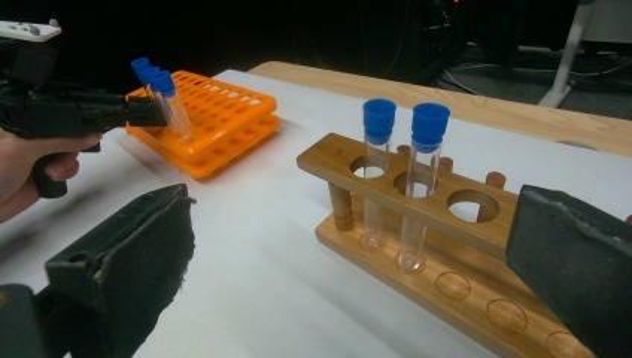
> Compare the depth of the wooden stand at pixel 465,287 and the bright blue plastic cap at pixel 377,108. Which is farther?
The wooden stand is farther.
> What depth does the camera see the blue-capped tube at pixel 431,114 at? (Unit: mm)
Roughly 145 mm from the viewpoint.
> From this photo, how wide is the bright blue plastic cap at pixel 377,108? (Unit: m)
Something like 0.014 m.
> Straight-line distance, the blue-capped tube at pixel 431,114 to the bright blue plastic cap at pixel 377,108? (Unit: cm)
Close to 2.7 cm.
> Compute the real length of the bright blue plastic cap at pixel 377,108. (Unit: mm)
Looks like 22 mm.
